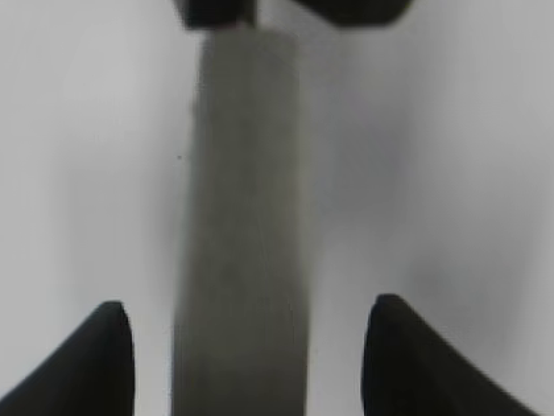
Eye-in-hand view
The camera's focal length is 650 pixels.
Operator: please estimate depth for the spot at pixel 120,8
Robot: ~0.16 m
Operator: The spot at pixel 300,16 or the spot at pixel 486,326, which one's closer?
Robot: the spot at pixel 300,16
Operator: Please tell me the depth of the spot at pixel 37,390 as seen from the camera.
Robot: ~0.09 m
